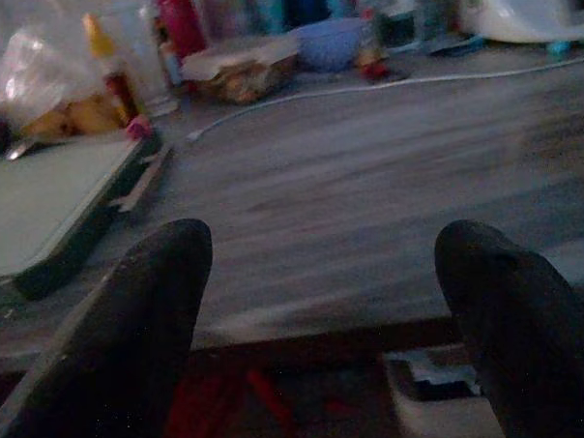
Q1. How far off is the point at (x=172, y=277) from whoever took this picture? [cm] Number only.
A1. 7.5

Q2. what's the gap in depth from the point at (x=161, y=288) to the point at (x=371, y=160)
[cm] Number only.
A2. 26.1

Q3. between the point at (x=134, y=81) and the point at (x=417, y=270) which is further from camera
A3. point at (x=134, y=81)

